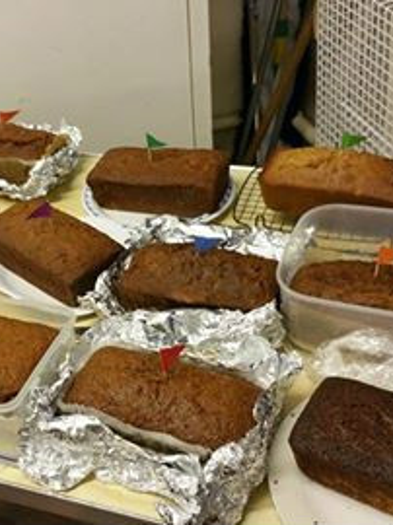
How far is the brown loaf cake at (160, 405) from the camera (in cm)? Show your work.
Edges: (67, 383), (255, 419)
Real size ≈ 25.2 cm
Size in the image = sqrt((255 - 67)^2 + (419 - 383)^2) = 191 px
Focal length ≈ 770 px
Distance from the camera = focal length * real size / size in the image = 770 * 25.2 / 191 = 101.6 cm
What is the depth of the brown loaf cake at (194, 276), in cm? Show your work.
Edges: (113, 282), (278, 284)
Real size ≈ 25.6 cm
Size in the image = sqrt((278 - 113)^2 + (284 - 282)^2) = 165 px
Distance from the camera = focal length * real size / size in the image = 770 * 25.6 / 165 = 119.5 cm
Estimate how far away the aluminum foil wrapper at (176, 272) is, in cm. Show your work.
Edges: (88, 296), (277, 293)
Real size ≈ 31.8 cm
Size in the image = sqrt((277 - 88)^2 + (296 - 293)^2) = 189 px
Distance from the camera = focal length * real size / size in the image = 770 * 31.8 / 189 = 129.6 cm
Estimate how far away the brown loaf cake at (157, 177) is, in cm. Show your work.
Edges: (86, 179), (227, 183)
Real size ≈ 26.2 cm
Size in the image = sqrt((227 - 86)^2 + (183 - 179)^2) = 141 px
Distance from the camera = focal length * real size / size in the image = 770 * 26.2 / 141 = 143.1 cm
